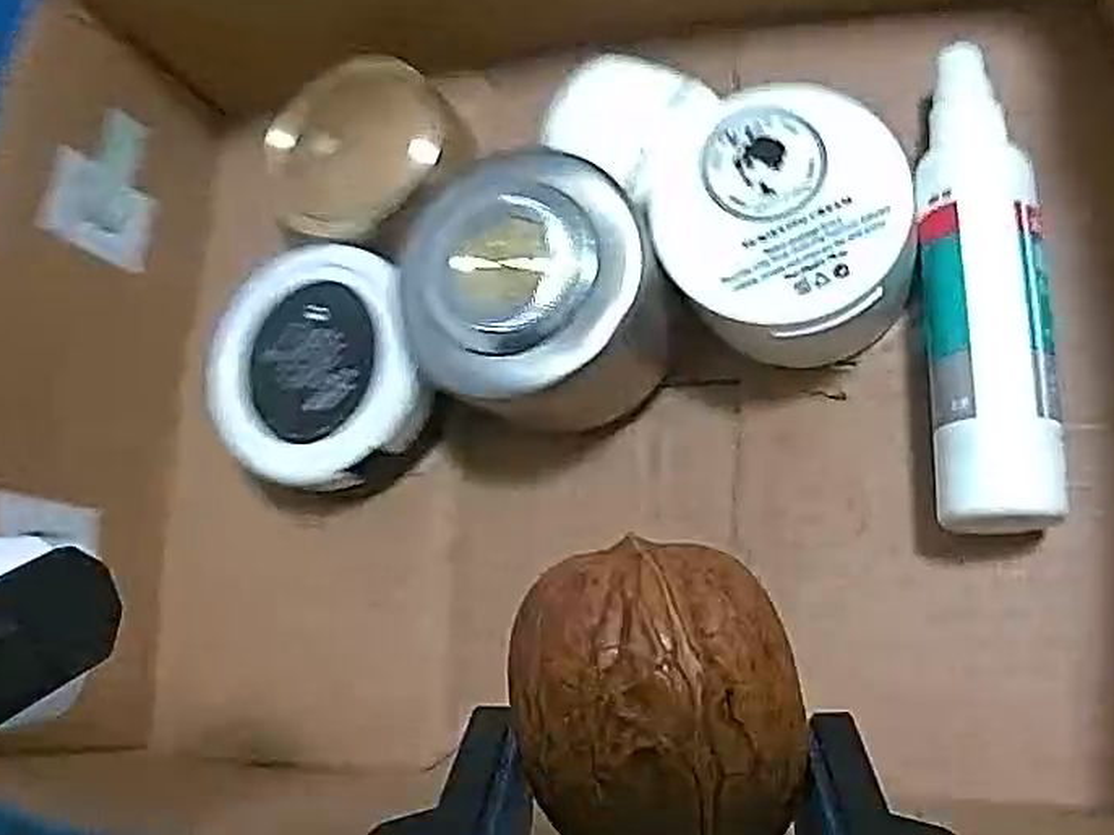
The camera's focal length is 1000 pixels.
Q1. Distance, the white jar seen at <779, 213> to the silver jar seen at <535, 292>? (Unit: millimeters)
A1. 61 mm

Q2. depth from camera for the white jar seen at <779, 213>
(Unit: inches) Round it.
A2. 9 in

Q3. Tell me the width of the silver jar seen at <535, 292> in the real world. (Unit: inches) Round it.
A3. 3 in

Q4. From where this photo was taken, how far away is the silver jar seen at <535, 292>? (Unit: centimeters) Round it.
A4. 23 cm

